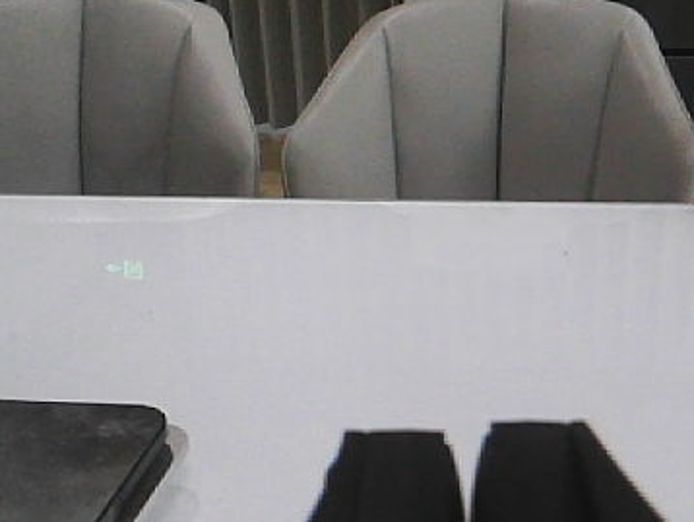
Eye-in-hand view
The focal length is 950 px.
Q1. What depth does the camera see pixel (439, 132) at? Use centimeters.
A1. 116 cm, roughly.

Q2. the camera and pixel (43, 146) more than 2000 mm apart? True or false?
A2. False

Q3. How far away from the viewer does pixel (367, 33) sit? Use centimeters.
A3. Around 116 cm.

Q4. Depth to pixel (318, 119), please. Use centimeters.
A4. Around 111 cm.

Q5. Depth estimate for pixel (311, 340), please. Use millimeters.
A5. Its depth is about 629 mm.

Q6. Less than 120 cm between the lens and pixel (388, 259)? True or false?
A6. True

